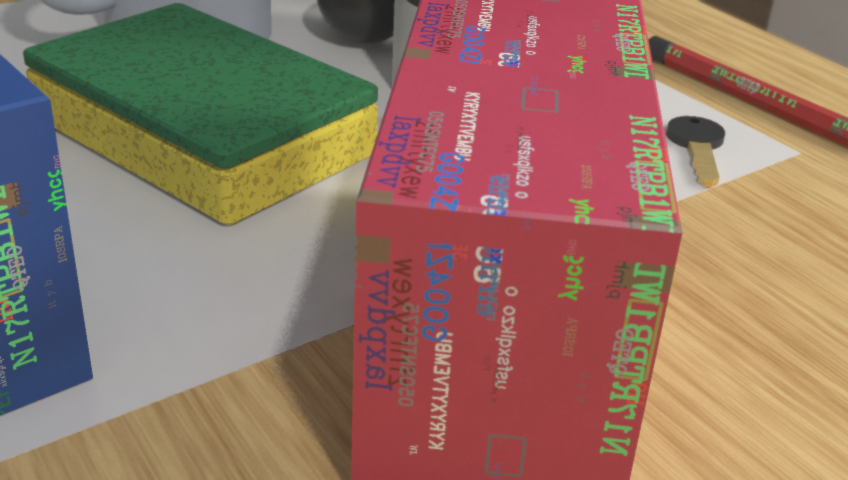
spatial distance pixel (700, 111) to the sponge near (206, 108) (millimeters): 189
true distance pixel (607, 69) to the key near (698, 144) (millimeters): 142
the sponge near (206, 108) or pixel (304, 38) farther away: pixel (304, 38)
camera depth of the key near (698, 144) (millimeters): 378
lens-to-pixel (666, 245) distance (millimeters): 192
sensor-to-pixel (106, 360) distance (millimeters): 269
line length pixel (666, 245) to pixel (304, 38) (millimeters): 286
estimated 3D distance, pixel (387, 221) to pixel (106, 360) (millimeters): 109
